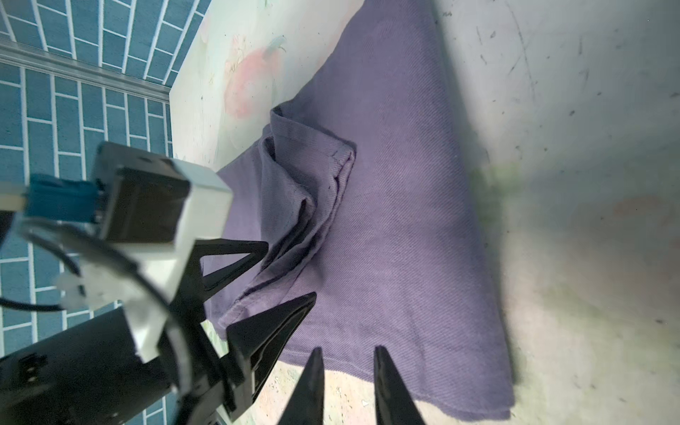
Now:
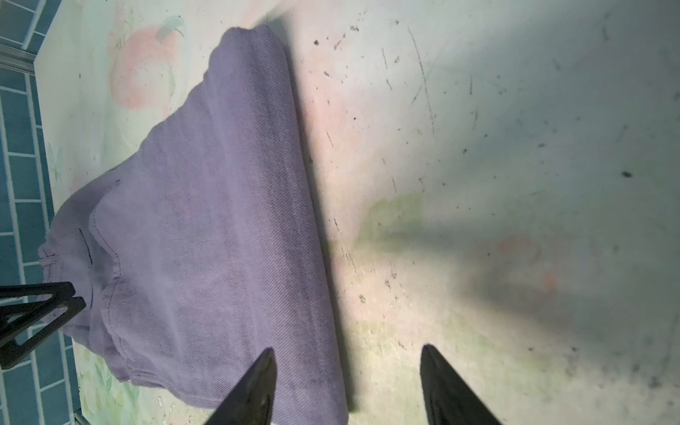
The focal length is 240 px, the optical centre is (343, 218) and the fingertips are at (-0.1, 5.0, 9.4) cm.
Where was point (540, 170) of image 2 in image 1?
[674, 121]
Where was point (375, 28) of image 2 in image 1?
[469, 9]
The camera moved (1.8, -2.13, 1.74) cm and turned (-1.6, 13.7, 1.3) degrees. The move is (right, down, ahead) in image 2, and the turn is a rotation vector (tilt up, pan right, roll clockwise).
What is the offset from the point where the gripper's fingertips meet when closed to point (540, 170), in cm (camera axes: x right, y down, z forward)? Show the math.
Same point in image 1: (674, 121)
Lens distortion: small
Without the rotation = (674, 121) rotated by (1.6, -13.7, -1.3) degrees = (547, 131)
Parallax in y = 131 - 170 = -39 px
Pixels from centre = 131 - 218 = -87 px
Depth = (focal length * move down - pixels from centre * move ahead) / parallax = (240 * (-2.13) - (-87) * 1.74) / (-39) = (-511.2 - (-151.38)) / (-39) = -359.82 / (-39) = 9.2 cm
Right of the camera = (x - centre x) * depth / focal length = (540 - 343) * 9.2 / 240 = 7.6 cm
Down from the camera = (y - centre y) * depth / focal length = (170 - 218) * 9.2 / 240 = -1.8 cm
Offset = (right, down, depth) - fingertips = (7.6, -1.8, 9.2) - (-0.1, 5.0, 9.4) = (7.7, -6.8, -0.2) cm
Would closing now pinch that exact spot? no
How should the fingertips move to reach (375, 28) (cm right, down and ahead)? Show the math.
Same point in image 1: (469, 9)
Lens distortion: small
Without the rotation = (469, 9) rotated by (1.6, -13.7, -1.3) degrees = (401, 14)
Parallax in x = 401 - 375 = 26 px
Pixels from centre = 401 - 343 = 58 px
Depth = (focal length * move right - pixels from centre * move ahead) / parallax = (240 * 1.8 - 58 * 1.74) / 26 = (432 - 100.92) / 26 = 331.08 / 26 = 12.7 cm
Right of the camera: about 1.7 cm
Down from the camera: about -9.5 cm
Offset = (right, down, depth) - fingertips = (1.7, -9.5, 12.7) - (-0.1, 5.0, 9.4) = (1.8, -14.5, 3.3) cm
Would closing now pinch that exact spot? no
